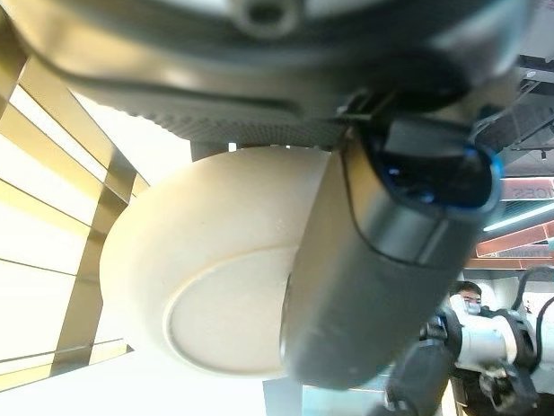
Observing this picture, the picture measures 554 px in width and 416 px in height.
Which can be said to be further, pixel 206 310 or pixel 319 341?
pixel 206 310

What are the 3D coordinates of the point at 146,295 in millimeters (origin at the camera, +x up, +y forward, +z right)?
(-32, 101, -47)

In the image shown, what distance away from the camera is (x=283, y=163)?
0.303 ft

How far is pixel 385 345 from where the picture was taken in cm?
7.2

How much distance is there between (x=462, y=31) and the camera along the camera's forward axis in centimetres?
3.9

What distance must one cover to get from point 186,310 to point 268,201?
5.8 centimetres

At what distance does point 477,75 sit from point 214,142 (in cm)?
6.7

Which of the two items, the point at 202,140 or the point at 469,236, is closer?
the point at 469,236

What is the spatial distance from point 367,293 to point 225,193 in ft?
0.17

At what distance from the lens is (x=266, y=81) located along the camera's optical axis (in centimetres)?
4.9

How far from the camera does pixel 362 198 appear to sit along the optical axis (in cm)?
5.0

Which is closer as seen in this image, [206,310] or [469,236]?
[469,236]

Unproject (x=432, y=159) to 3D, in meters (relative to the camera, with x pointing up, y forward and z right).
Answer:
(0.010, 0.056, 0.032)

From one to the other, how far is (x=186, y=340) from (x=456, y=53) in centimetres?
12.8

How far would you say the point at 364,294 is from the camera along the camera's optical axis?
6.1 centimetres

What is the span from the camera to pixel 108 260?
0.11 m

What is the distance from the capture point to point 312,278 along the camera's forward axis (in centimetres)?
7.2

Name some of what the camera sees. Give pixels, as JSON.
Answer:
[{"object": "person", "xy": [470, 301]}]
